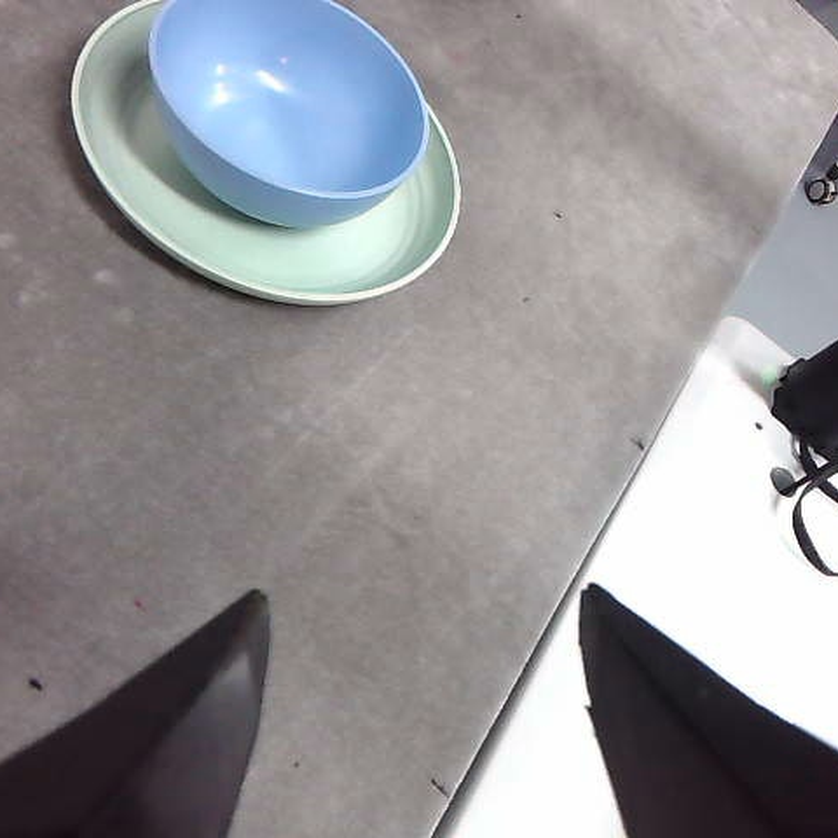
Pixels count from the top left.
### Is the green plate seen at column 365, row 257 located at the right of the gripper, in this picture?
No

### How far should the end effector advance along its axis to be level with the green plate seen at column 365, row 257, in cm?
33

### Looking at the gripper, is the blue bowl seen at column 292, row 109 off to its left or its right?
left

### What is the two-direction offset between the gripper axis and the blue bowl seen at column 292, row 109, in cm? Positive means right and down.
[-8, -8]

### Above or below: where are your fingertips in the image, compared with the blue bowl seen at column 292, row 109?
Below

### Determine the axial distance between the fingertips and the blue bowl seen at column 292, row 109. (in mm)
370

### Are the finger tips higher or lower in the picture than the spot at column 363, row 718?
Higher

